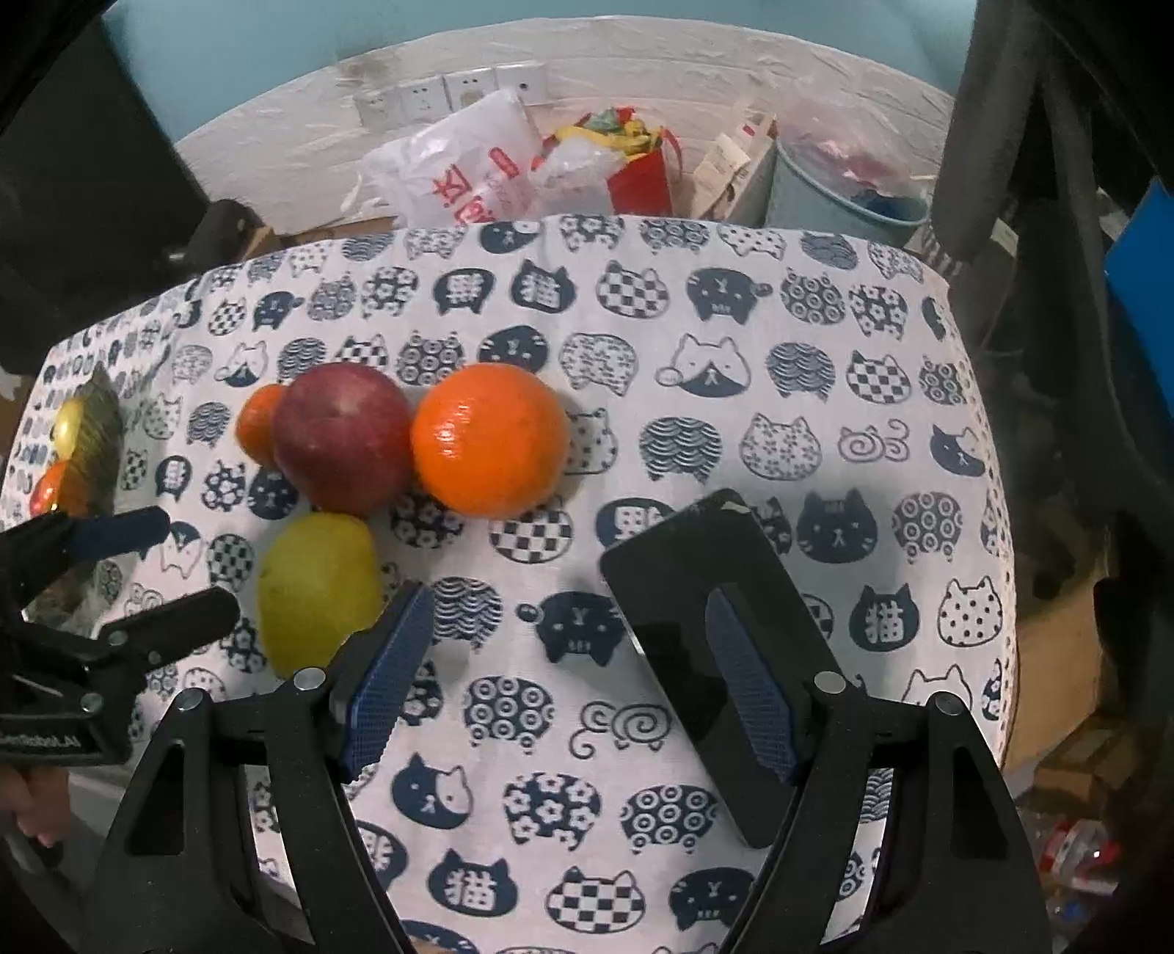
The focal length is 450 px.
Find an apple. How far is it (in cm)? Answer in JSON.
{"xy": [340, 422], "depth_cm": 17.0}
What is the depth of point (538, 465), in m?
0.178
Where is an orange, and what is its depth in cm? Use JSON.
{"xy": [491, 432], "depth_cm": 17.2}
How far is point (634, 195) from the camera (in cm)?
49.0
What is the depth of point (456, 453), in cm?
17.5
